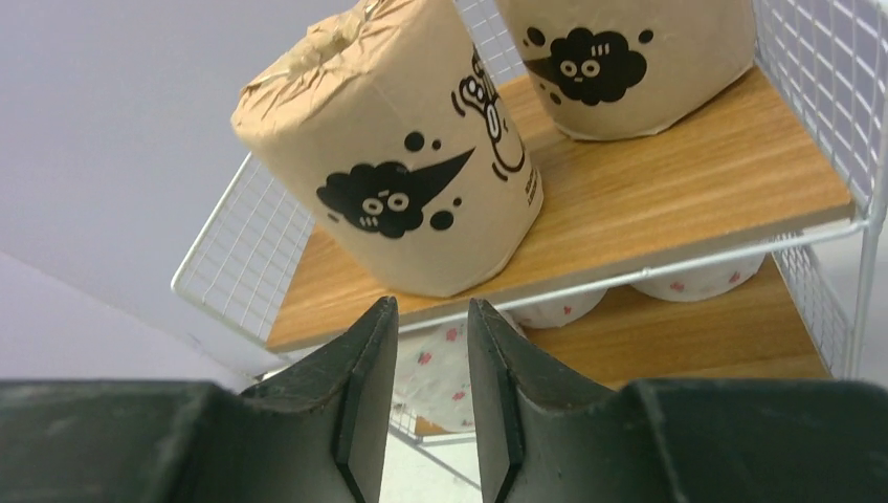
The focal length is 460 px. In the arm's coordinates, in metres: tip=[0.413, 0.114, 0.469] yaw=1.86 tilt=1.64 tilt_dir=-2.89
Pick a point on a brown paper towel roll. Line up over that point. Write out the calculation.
Brown paper towel roll: at (371, 119)
Spot straight below the gripper: (499, 374)
Gap right in the picture ≈ 0.005 m, after correcting for the viewing angle (in raw pixels, the point is left of the landing spot)
Gap up in the picture ≈ 0.045 m
Picture right, in the arm's axes = (cos(yaw), sin(yaw)) = (cos(1.86), sin(1.86)) = (-0.285, 0.958)
Picture up, in the arm's axes = (-sin(yaw), cos(yaw)) = (-0.958, -0.285)
Move = gap right × picture right + gap up × picture up = 0.005 × (-0.285, 0.958) + 0.045 × (-0.958, -0.285) = (-0.045, -0.008) m
Target = tip + move = (0.413, 0.114) + (-0.045, -0.008) = (0.368, 0.106) m
Length of the move = √((-0.045)² + (-0.008)²) = 0.046 m
Lined up to begin with (within 0.02 m)? 0.046 ≥ 0.02, so no
